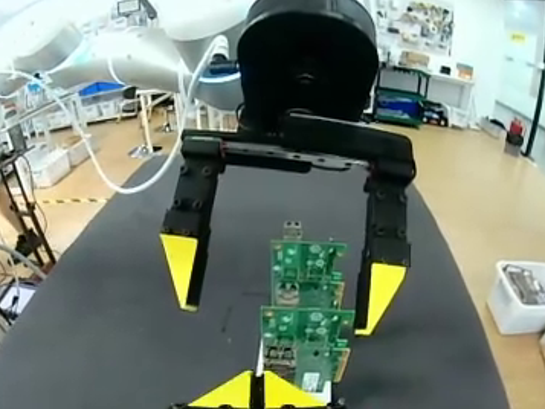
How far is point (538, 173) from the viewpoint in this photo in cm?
273.2

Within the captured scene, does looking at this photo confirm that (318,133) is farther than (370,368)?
No

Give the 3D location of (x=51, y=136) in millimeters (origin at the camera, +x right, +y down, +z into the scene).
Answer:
(-2984, -1067, 3612)

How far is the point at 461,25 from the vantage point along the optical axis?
11.069 feet

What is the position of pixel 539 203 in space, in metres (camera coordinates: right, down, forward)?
(2.351, -0.132, 2.145)

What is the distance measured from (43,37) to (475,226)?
2.288m

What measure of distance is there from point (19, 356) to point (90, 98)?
4957mm

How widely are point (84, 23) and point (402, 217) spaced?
207.71 inches

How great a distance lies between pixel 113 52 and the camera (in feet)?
1.334

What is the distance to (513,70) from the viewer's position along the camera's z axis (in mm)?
3327

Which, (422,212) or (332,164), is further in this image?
(422,212)

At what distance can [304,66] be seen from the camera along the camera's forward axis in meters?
0.144

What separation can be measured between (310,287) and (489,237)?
1990 mm

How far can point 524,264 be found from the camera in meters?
1.239

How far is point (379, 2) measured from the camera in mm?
3439

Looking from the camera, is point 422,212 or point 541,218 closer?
point 422,212

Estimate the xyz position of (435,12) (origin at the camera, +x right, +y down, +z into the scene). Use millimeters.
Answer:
(2126, -2683, 3375)

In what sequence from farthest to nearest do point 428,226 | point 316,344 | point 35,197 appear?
point 35,197, point 428,226, point 316,344

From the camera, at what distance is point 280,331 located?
0.221 m

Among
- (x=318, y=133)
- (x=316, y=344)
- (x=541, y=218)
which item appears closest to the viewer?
(x=318, y=133)

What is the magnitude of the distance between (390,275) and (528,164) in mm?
4127

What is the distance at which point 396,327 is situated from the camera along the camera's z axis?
1.160 ft

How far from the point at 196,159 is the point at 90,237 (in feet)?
1.573
